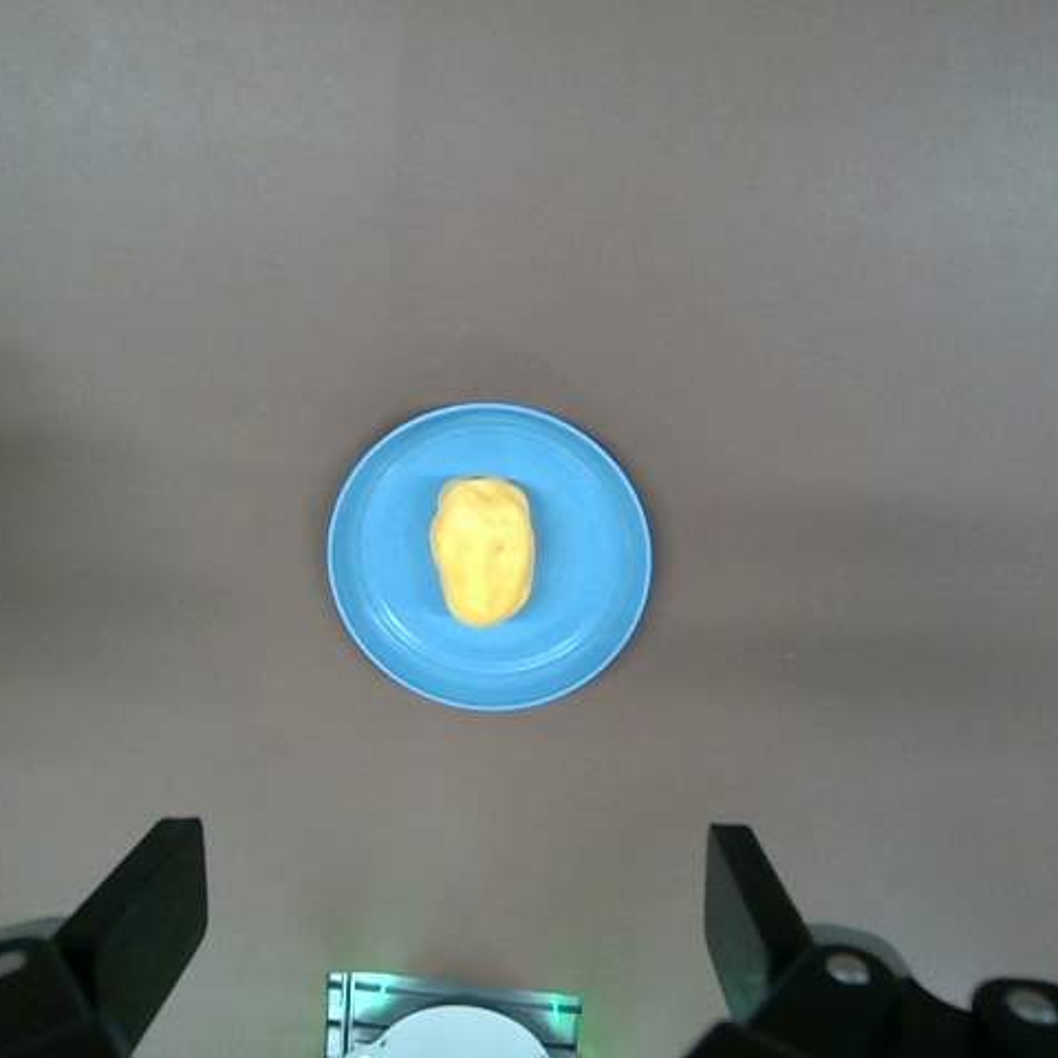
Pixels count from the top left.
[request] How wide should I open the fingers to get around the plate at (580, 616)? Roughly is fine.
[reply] approximately 200 mm
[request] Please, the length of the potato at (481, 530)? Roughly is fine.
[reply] approximately 89 mm
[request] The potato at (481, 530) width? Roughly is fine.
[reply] approximately 59 mm
